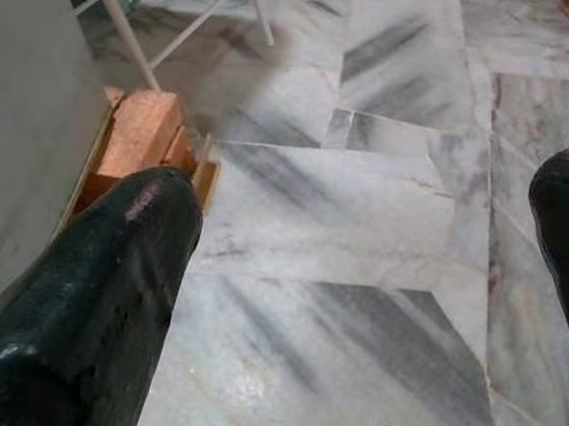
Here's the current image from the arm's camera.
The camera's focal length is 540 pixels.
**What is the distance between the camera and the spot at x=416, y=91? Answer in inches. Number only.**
49.0

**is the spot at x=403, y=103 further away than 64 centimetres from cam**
yes

